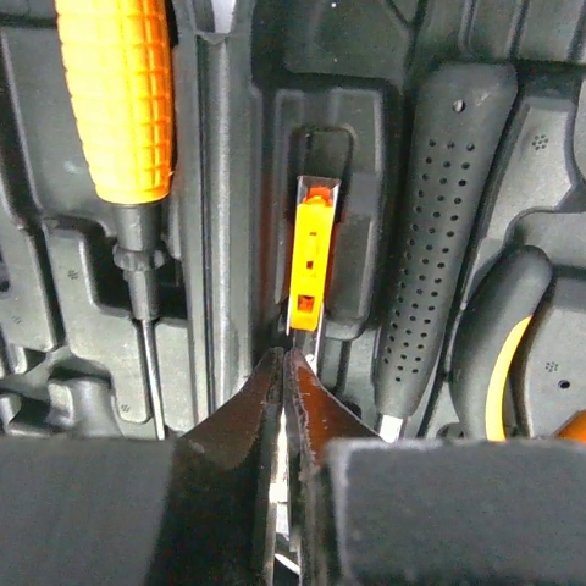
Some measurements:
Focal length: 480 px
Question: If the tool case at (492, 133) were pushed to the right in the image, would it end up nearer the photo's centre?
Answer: no

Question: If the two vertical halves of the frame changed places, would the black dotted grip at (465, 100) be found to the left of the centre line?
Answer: yes

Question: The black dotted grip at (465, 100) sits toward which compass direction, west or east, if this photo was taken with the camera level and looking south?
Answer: west

